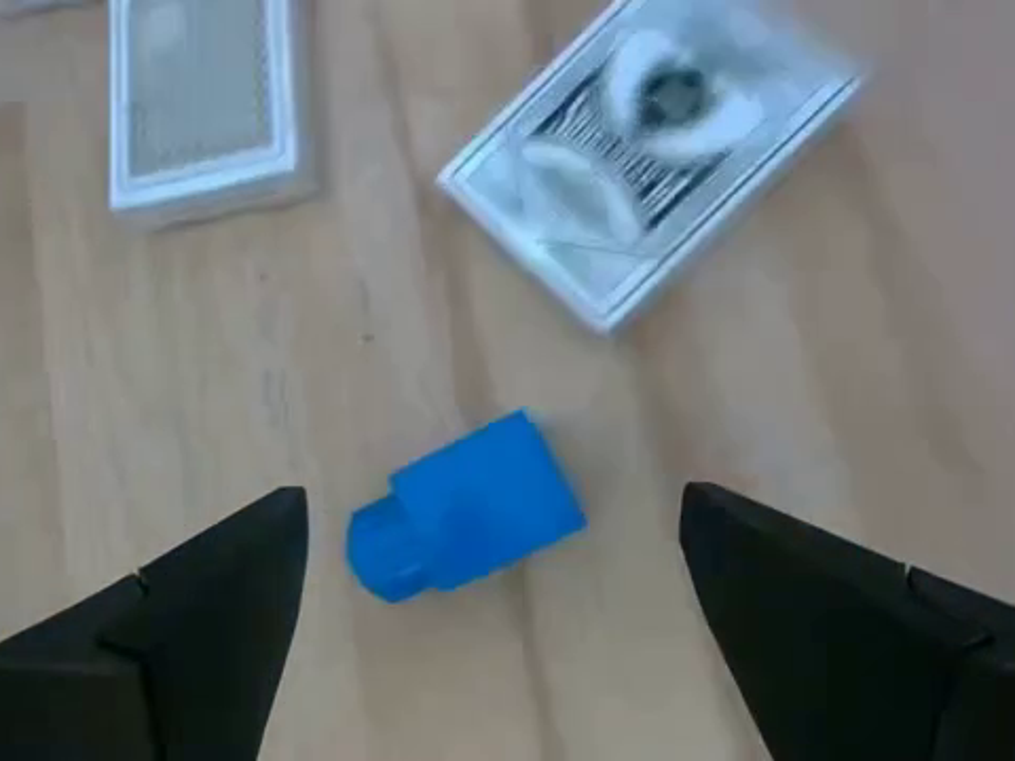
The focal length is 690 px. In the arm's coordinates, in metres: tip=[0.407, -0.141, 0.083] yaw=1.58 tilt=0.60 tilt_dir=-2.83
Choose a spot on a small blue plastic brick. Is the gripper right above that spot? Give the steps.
Small blue plastic brick: at (478, 506)
Going straight down, the gripper lands at: (517, 517)
Offset right in the picture ≈ -0.009 m
Offset up in the picture ≈ 0.002 m
Picture right, in the arm's axes = (cos(yaw), sin(yaw)) = (cos(1.58), sin(1.58)) = (-0.009, 1.000)
Picture up, in the arm's axes = (-sin(yaw), cos(yaw)) = (-1.000, -0.009)
Move = offset right × picture right + offset up × picture up = -0.009 × (-0.009, 1.000) + 0.002 × (-1.000, -0.009) = (-0.002, -0.009) m
Target = tip + move = (0.407, -0.141) + (-0.002, -0.009) = (0.405, -0.150) m
Length of the move = √((-0.002)² + (-0.009)²) = 0.009 m
Lined up (within 0.02 m)? 0.009 < 0.02, so yes
